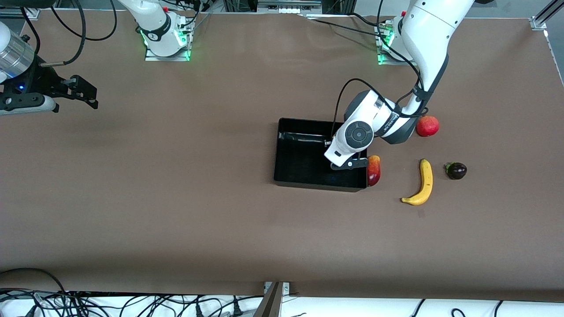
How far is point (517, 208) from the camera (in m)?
1.049
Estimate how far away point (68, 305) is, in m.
0.947
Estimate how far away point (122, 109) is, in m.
1.181
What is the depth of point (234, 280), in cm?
97.0
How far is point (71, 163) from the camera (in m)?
1.107
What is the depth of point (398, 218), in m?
1.040
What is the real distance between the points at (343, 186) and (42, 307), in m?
1.108
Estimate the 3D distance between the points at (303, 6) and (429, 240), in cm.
190.3
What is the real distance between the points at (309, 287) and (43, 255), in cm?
92.4
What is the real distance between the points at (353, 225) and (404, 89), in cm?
61.6
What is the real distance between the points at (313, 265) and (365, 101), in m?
0.580
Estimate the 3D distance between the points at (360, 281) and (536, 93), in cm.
108.1
